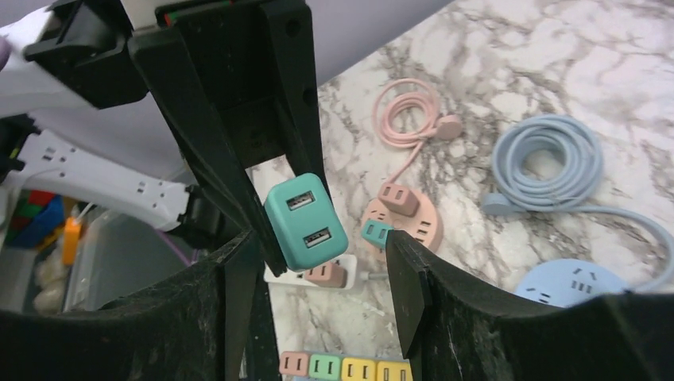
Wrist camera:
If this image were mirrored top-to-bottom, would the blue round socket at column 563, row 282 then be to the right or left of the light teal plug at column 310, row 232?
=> right
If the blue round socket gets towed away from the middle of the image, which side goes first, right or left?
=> right
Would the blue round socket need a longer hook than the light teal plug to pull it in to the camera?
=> yes
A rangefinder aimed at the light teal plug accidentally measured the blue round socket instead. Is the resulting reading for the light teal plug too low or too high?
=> too high
